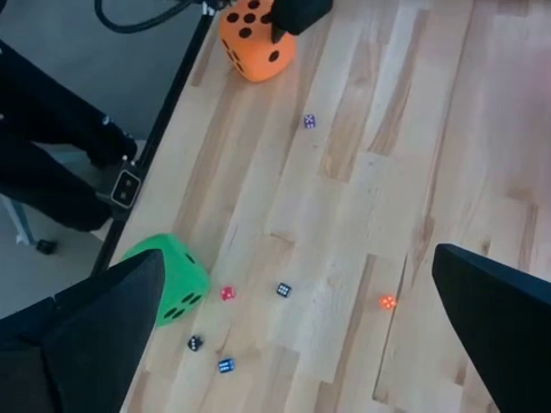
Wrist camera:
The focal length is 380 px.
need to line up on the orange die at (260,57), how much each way That's 27mm left and 63mm up.
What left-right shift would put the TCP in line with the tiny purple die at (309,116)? Approximately 40mm right.
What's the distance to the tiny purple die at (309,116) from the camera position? I'd say 512mm.
